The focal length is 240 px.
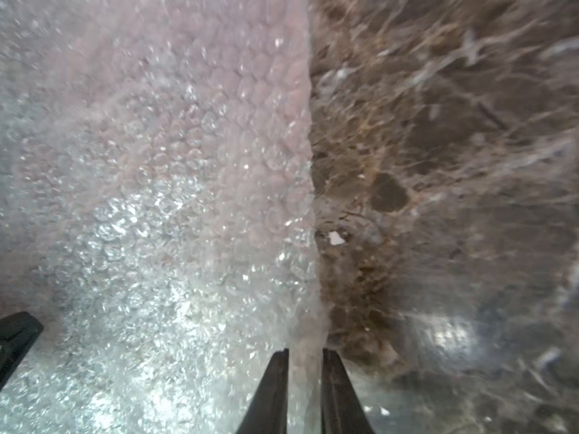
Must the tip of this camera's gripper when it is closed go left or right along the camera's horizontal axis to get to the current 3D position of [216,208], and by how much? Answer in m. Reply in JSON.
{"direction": "left", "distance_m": 0.044}

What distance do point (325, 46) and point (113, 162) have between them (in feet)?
0.434

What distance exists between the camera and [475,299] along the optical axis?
0.318 ft

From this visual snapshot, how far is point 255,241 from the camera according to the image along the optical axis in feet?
0.411

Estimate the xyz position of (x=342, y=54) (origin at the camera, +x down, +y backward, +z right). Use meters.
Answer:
(-0.069, -0.111, 0.025)

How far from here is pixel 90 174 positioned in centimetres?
15.4

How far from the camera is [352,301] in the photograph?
4.40 inches

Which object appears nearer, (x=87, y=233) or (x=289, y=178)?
(x=289, y=178)

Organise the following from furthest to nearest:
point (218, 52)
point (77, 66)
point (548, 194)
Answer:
point (77, 66) → point (218, 52) → point (548, 194)

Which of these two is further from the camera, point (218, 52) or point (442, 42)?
point (218, 52)

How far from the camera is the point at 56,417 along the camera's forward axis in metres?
0.168

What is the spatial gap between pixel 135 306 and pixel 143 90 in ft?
0.377

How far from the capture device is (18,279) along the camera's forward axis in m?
0.175

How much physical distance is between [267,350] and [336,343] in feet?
0.117

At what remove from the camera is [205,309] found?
135 mm

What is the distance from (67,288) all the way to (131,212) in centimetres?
6.9

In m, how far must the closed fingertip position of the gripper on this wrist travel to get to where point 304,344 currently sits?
0.026

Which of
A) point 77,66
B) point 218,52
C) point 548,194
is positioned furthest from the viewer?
point 77,66

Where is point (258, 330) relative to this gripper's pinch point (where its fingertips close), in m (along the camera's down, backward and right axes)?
(0.002, -0.032, -0.022)

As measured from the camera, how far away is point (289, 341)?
12.1 cm

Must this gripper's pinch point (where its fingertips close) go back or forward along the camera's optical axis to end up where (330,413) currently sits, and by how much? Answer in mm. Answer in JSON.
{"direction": "back", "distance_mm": 27}

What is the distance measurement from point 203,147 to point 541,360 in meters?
0.175

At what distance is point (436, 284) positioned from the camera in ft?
0.332

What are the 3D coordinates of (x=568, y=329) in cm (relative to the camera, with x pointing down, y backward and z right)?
(4.1, -8.8, 10.9)

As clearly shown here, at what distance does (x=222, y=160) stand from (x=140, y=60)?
0.238 ft

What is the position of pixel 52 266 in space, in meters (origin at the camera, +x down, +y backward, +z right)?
(0.030, -0.166, -0.153)
